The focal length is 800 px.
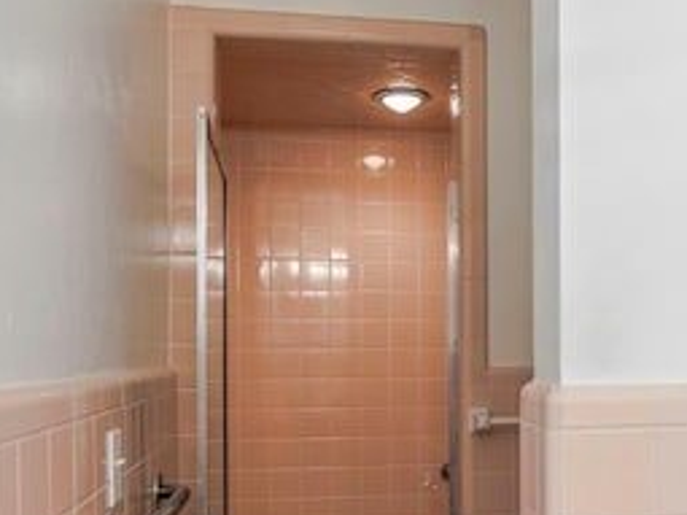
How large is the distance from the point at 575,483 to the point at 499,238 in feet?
4.36

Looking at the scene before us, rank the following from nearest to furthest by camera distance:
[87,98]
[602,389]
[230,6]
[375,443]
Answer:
[602,389] < [87,98] < [230,6] < [375,443]

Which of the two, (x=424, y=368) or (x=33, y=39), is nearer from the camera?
(x=33, y=39)

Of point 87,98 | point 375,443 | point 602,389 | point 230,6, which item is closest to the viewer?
point 602,389

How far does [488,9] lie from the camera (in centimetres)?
221

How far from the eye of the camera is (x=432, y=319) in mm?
3126

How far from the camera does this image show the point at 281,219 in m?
3.16

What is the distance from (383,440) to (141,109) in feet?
5.74

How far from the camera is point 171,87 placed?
211 centimetres

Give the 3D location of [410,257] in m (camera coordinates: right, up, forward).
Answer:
(0.28, -0.01, 3.16)

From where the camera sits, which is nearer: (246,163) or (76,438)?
(76,438)

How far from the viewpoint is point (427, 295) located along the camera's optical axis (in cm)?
314

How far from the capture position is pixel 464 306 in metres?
2.12

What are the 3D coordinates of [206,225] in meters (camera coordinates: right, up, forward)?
(-0.23, 0.05, 1.47)

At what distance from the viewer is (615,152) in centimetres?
93

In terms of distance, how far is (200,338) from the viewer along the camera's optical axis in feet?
4.82

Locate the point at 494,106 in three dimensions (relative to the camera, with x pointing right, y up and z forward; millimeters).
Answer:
(417, 398, 2178)

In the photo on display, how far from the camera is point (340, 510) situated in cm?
298

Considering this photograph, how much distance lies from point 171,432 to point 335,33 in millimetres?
1078

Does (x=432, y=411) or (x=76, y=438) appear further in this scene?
(x=432, y=411)

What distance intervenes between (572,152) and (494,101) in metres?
1.29

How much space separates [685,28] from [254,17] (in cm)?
138

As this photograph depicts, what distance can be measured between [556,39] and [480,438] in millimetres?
1363
